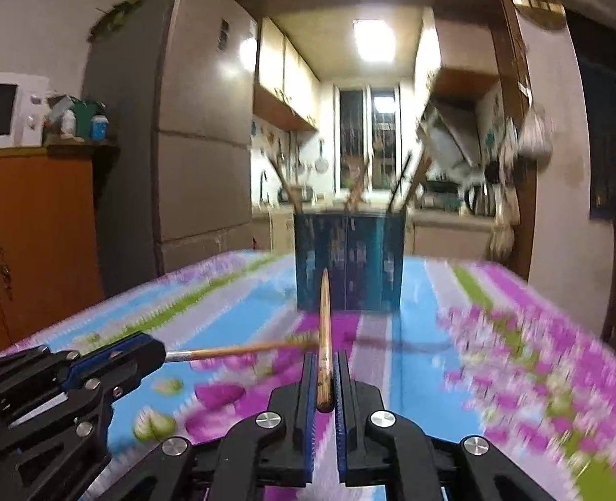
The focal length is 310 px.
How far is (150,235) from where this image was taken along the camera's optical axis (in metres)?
0.884

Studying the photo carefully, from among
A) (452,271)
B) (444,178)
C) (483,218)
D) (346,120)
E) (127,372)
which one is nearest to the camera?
(127,372)

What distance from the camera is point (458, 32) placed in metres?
1.292

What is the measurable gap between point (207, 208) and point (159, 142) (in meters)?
0.321

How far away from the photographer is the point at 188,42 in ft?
2.715

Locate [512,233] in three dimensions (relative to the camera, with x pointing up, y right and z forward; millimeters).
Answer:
(103, 983, 1244)

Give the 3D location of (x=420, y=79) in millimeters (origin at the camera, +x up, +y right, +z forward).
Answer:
(1545, 968, 2291)

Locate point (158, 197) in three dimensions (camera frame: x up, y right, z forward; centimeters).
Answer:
(17.0, -45.5, 84.6)

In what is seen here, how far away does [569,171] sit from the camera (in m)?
1.038

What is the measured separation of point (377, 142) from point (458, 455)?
12.217 ft

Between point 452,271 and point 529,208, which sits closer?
point 452,271

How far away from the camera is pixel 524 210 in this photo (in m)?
1.182

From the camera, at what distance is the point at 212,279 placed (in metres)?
0.607

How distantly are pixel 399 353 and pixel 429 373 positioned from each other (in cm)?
4.6

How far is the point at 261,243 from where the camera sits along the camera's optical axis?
72.09 inches

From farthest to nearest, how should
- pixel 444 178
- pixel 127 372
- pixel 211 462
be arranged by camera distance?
pixel 444 178 > pixel 127 372 > pixel 211 462

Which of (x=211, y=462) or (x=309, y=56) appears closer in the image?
(x=211, y=462)

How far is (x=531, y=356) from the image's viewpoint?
0.818ft

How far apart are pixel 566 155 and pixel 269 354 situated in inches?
62.21

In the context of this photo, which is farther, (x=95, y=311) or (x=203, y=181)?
(x=203, y=181)

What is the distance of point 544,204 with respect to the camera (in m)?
1.103

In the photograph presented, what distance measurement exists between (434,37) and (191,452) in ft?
6.703

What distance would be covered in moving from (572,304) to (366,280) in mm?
1493
